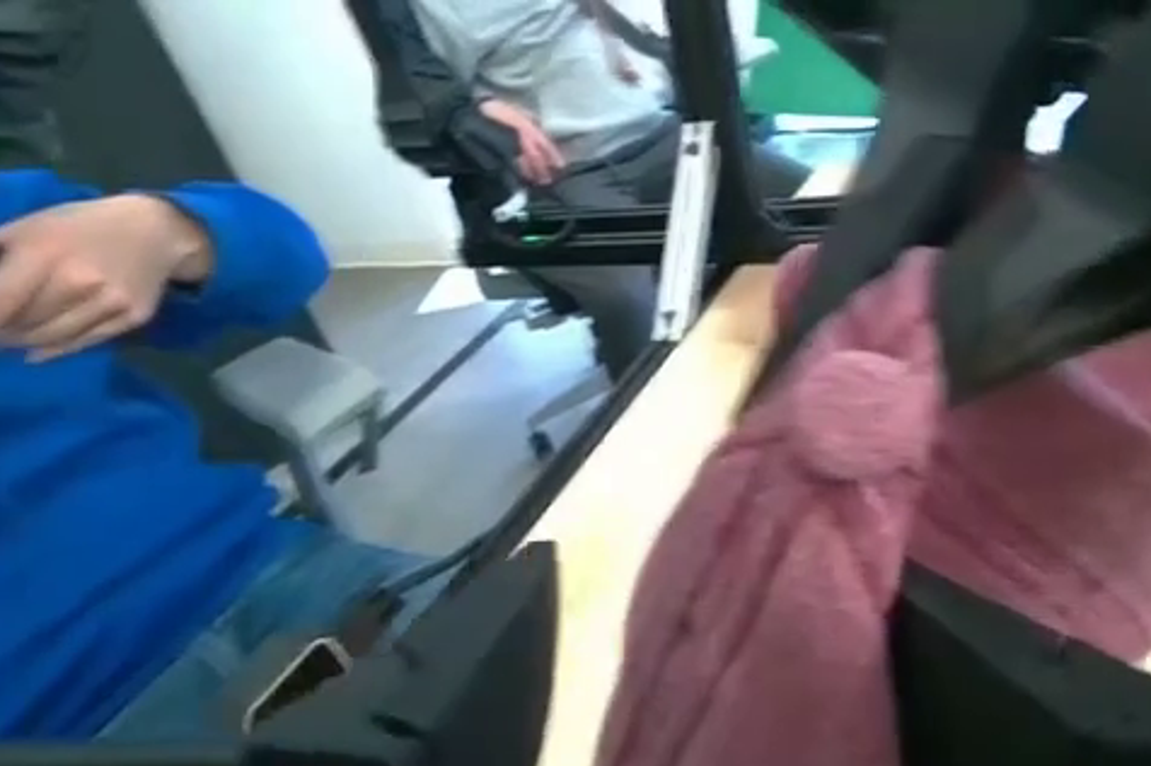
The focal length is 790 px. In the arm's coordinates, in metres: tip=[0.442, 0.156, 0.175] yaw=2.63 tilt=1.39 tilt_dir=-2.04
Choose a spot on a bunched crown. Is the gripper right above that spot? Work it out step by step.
Bunched crown: at (745, 605)
Spot straight below the gripper: (713, 567)
Offset right in the picture ≈ 0.003 m
Offset up in the picture ≈ -0.016 m
Picture right, in the arm's axes = (cos(yaw), sin(yaw)) = (cos(2.63), sin(2.63)) = (-0.872, 0.490)
Picture up, in the arm's axes = (-sin(yaw), cos(yaw)) = (-0.490, -0.872)
Move = offset right × picture right + offset up × picture up = 0.003 × (-0.872, 0.490) + (-0.016) × (-0.490, -0.872) = (0.005, 0.015) m
New position = tip + move = (0.442, 0.156) + (0.005, 0.015) = (0.447, 0.171) m
Length of the move = √(0.005² + 0.015²) = 0.016 m
Lined up (within 0.02 m)? 0.016 < 0.02, so yes
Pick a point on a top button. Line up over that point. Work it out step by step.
Top button: at (842, 421)
Spot straight below the gripper: (713, 567)
Offset right in the picture ≈ 0.019 m
Offset up in the picture ≈ -0.004 m
Picture right, in the arm's axes = (cos(yaw), sin(yaw)) = (cos(2.63), sin(2.63)) = (-0.872, 0.490)
Picture up, in the arm's axes = (-sin(yaw), cos(yaw)) = (-0.490, -0.872)
Move = offset right × picture right + offset up × picture up = 0.019 × (-0.872, 0.490) + (-0.004) × (-0.490, -0.872) = (-0.015, 0.013) m
New position = tip + move = (0.442, 0.156) + (-0.015, 0.013) = (0.427, 0.169) m
Length of the move = √((-0.015)² + 0.013²) = 0.01985 m
Lined up already (within 0.02 m)? 0.01985 < 0.02, so yes
